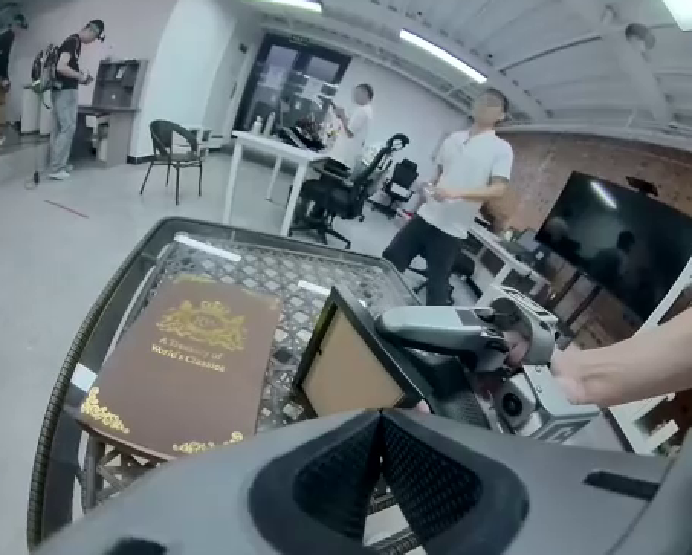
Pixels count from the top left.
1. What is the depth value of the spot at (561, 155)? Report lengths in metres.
The spot at (561, 155) sits about 2.00 meters away.
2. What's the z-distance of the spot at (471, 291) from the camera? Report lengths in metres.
Roughly 2.88 meters.
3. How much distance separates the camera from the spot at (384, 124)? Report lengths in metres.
4.16 meters, roughly.
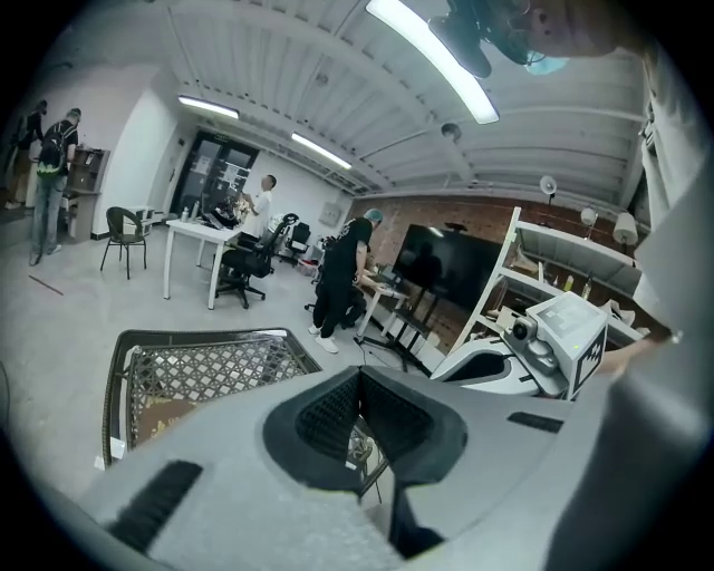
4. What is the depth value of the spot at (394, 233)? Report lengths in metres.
The spot at (394, 233) sits about 3.18 meters away.
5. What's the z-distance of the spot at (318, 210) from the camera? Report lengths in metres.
Roughly 4.69 meters.
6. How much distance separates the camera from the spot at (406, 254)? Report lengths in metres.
2.11 meters, roughly.
